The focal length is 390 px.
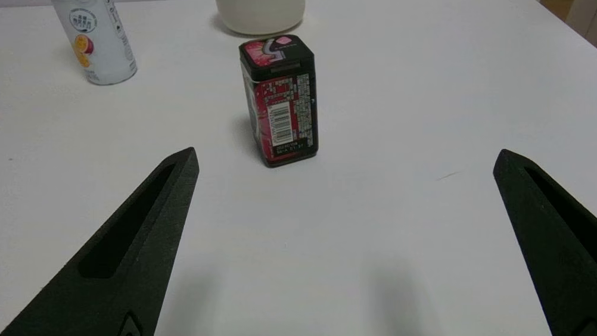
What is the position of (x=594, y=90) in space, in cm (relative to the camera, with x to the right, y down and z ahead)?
(28.1, -7.3, 35.9)

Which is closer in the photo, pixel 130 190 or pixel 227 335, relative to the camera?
pixel 227 335

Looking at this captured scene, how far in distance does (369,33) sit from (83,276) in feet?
1.510

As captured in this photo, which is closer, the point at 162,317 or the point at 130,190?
the point at 162,317

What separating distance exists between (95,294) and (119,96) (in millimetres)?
354

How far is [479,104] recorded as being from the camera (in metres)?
0.347

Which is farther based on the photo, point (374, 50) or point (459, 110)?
point (374, 50)

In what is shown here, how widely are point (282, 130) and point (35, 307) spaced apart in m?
0.207

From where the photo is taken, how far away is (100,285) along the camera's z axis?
76mm

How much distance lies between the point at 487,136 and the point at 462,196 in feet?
0.264

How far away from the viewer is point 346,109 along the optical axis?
0.349 metres

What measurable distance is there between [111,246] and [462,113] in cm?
31.8

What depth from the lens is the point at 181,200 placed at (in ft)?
0.383

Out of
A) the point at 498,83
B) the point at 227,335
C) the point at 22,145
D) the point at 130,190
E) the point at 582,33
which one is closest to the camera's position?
the point at 227,335

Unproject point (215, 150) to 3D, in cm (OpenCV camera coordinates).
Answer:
(-6.6, -1.4, 31.1)

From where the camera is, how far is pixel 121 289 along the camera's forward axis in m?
0.076

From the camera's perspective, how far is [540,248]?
97 mm

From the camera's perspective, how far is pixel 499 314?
7.45 inches

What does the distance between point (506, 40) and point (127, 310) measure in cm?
50.0

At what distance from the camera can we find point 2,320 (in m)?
0.201

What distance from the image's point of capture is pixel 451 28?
481 millimetres

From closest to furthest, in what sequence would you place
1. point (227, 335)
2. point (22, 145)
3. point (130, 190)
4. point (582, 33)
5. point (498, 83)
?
point (227, 335) < point (130, 190) < point (22, 145) < point (498, 83) < point (582, 33)

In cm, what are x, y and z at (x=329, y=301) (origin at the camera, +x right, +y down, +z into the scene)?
(1.6, 7.0, 20.0)
